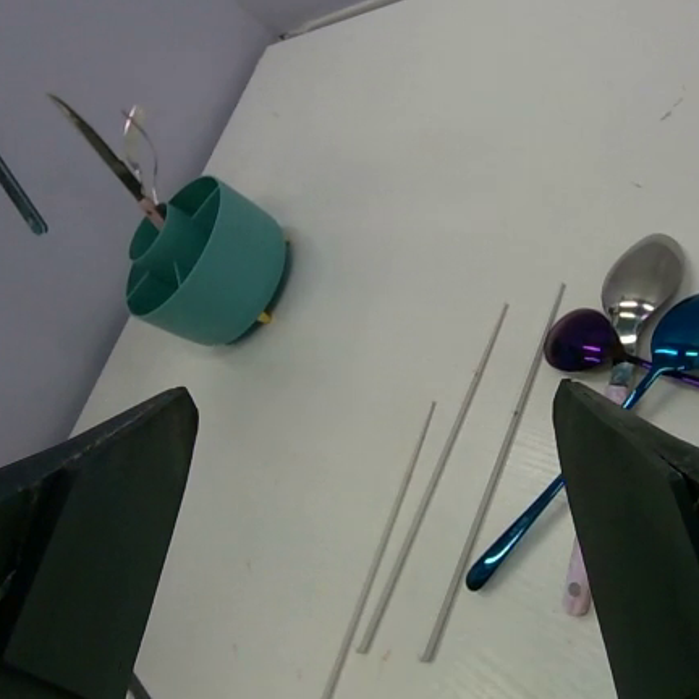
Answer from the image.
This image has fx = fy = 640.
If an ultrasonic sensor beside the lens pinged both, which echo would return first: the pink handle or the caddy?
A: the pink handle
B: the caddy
A: the pink handle
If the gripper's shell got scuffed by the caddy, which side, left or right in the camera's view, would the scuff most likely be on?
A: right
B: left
B: left
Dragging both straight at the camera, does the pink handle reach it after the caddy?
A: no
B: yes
A: no
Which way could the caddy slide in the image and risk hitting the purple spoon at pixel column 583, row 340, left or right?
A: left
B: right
B: right
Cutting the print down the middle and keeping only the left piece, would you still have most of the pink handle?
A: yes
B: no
B: no
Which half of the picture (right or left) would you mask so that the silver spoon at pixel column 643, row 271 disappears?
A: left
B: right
B: right
